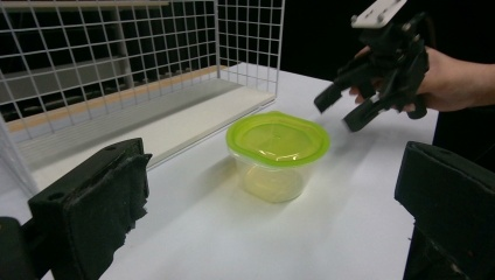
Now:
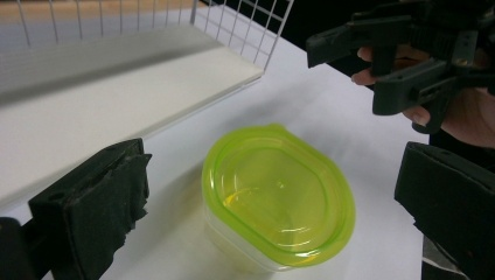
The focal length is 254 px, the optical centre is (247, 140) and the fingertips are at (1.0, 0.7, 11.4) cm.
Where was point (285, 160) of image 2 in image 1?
[282, 129]
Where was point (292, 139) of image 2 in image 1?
[286, 116]
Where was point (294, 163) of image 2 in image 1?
[288, 130]
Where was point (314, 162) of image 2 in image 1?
[302, 125]
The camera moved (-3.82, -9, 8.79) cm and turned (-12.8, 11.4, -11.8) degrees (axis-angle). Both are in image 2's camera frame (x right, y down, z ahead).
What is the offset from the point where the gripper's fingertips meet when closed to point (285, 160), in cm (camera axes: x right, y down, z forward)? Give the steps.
Match in image 1: (282, 129)
Lens distortion: small
With the camera's turn undone = (282, 129) rotated by (12.8, -11.4, 11.8) degrees = (239, 74)
Shift in y = 74 − 160 = -86 px
Pixels from centre = 74 − 140 = -66 px
Depth = (focal length × move down − pixels from centre × move ahead) / shift = (254 × (-9) − (-66) × 8.79) / (-86) = (-2286 − (-580.14)) / (-86) = -1705.86 / (-86) = 19.8 cm
Right of the camera = (x − centre x) × depth / focal length = (285 − 247) × 19.8 / 254 = 3.0 cm
Down from the camera = (y − centre y) × depth / focal length = (160 − 140) × 19.8 / 254 = 1.6 cm
Offset = (right, down, depth) − fingertips = (3.0, 1.6, 19.8) − (1.0, 0.7, 11.4) = (2.0, 0.9, 8.4) cm
Would the fingertips close on that exact spot? no
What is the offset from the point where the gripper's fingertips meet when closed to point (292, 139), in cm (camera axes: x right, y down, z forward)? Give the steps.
Match in image 1: (286, 116)
Lens distortion: small
With the camera's turn undone = (286, 116) rotated by (12.8, -11.4, 11.8) degrees = (246, 61)
Shift in y = 61 − 139 = -78 px
Pixels from centre = 61 − 140 = -79 px
Depth = (focal length × move down − pixels from centre × move ahead) / shift = (254 × (-9) − (-79) × 8.79) / (-78) = (-2286 − (-694.41)) / (-78) = -1591.59 / (-78) = 20.4 cm
Right of the camera = (x − centre x) × depth / focal length = (292 − 247) × 20.4 / 254 = 3.6 cm
Down from the camera = (y − centre y) × depth / focal length = (139 − 140) × 20.4 / 254 = -0.1 cm
Offset = (right, down, depth) − fingertips = (3.6, -0.1, 20.4) − (1.0, 0.7, 11.4) = (2.6, -0.8, 9.0) cm
Would the fingertips close on that exact spot? no
